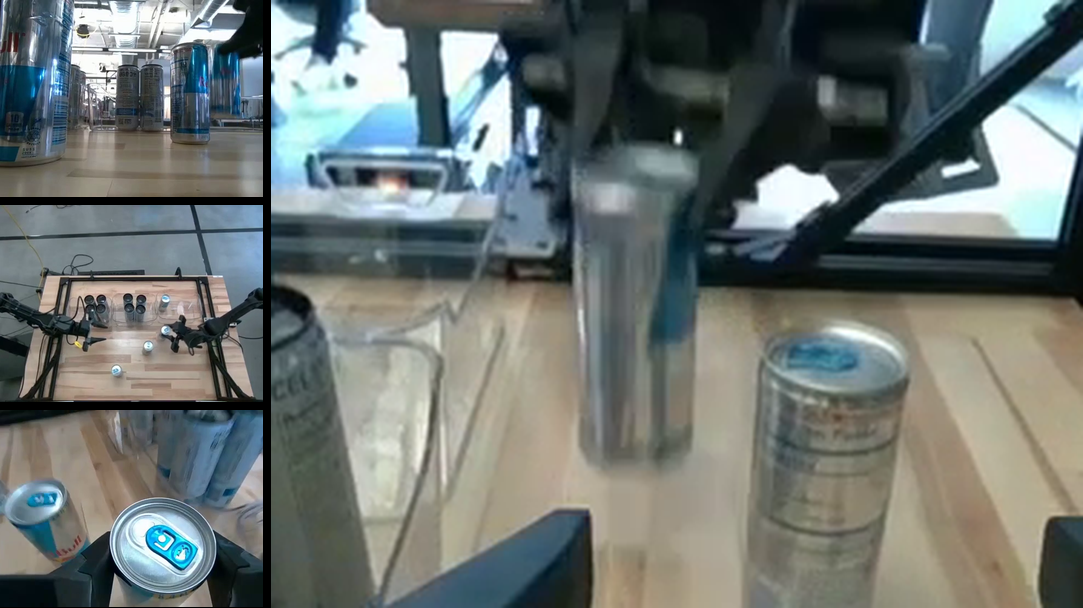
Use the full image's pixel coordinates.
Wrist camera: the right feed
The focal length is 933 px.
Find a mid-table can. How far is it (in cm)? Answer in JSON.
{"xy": [831, 505], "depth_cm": 33.2}
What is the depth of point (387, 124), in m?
2.23
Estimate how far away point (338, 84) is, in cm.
368.1
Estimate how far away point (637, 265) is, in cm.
37.3
